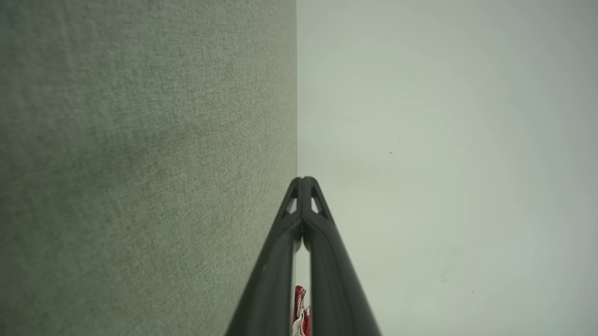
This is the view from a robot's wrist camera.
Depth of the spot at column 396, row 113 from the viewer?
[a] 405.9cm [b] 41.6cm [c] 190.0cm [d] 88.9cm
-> b
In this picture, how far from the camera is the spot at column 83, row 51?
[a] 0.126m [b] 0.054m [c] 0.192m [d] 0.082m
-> d
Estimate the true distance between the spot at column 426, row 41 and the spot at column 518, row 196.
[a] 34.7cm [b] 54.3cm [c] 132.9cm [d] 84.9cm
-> a
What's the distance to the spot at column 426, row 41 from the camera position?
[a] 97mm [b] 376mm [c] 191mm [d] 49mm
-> b
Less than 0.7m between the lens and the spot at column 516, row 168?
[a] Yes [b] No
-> a
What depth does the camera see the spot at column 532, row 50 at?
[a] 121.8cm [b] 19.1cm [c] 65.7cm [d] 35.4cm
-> d
